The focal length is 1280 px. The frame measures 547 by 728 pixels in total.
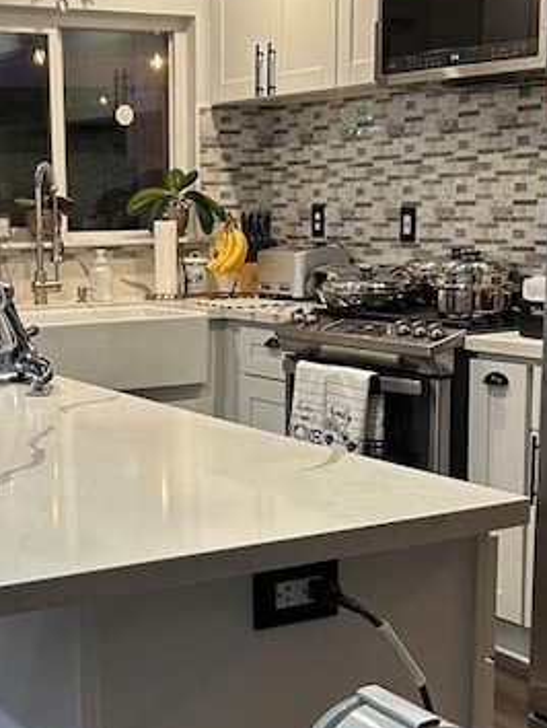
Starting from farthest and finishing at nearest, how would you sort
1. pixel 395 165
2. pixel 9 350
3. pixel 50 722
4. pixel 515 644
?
1. pixel 395 165
2. pixel 515 644
3. pixel 9 350
4. pixel 50 722

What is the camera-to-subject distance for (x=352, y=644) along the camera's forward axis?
175 centimetres

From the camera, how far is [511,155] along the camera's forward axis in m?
4.46

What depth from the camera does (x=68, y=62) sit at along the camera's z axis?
5.25m

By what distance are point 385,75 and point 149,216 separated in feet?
4.70

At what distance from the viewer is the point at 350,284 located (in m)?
4.60

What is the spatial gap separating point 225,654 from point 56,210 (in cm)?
363

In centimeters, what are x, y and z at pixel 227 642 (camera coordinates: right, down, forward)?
(-6, 36, 163)

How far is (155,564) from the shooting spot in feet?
4.76

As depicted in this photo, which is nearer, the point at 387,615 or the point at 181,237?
the point at 387,615

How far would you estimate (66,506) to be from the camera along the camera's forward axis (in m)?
1.73

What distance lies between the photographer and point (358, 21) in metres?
4.62

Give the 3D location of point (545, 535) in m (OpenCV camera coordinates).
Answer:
(0.66, 0.42, 3.18)

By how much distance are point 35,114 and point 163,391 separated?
129cm

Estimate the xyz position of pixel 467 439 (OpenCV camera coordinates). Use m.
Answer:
(0.57, 0.23, 3.85)

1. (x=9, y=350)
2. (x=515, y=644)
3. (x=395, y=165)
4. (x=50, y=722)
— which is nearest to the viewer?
(x=50, y=722)

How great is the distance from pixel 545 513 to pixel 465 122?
6.14 ft

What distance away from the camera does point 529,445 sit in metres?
3.64

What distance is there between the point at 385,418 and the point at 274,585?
2452 mm

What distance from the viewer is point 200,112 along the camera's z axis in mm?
5475

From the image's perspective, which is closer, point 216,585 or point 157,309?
point 216,585

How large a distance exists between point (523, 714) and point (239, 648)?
2.08 metres

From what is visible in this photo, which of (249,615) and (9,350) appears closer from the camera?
(249,615)
